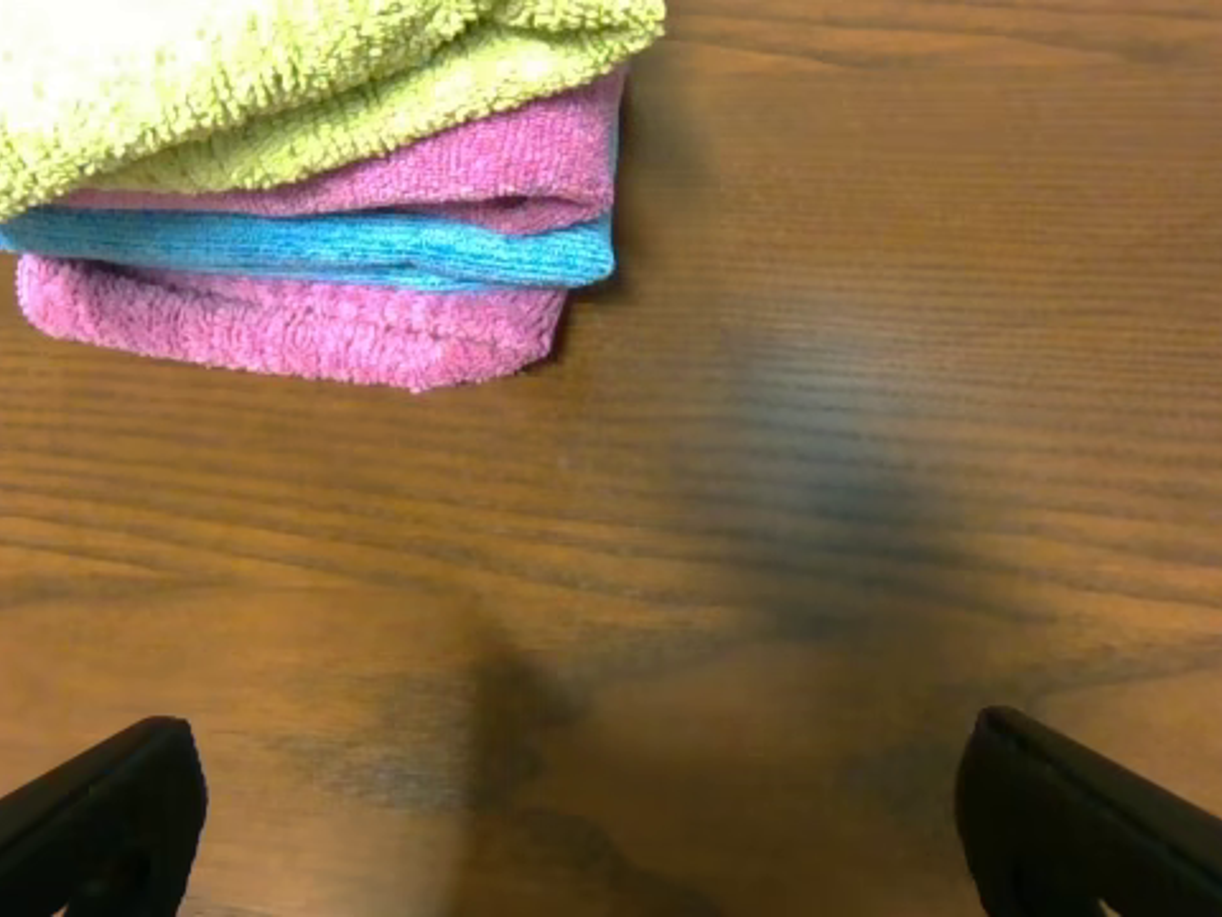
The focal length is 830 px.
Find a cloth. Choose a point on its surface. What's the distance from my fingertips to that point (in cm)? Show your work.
Where the fingertips would meet: pixel (555, 752), depth ≈ 9.5 cm
Cloth: pixel (367, 334), depth ≈ 21.2 cm
Forward = object depth − fingertip depth = 21.2 − 9.5 = 11.7 cm
Right of the fingertips ≈ -4.9 cm
Down from the fingertips ≈ -6.6 cm
Straight-line distance = √(forward² + right² + down²) = √(11.7² + (-4.9)² + (-6.6)²) = 14.3 cm
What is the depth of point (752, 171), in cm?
24.3
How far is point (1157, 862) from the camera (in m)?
0.061
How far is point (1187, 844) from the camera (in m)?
0.067
